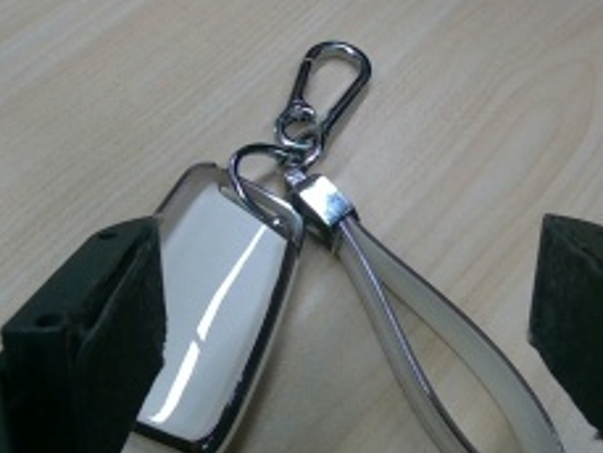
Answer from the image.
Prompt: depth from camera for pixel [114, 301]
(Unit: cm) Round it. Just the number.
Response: 8

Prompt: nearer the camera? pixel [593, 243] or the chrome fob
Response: pixel [593, 243]

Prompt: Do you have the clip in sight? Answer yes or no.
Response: Yes

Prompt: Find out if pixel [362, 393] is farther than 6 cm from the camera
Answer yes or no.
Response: Yes

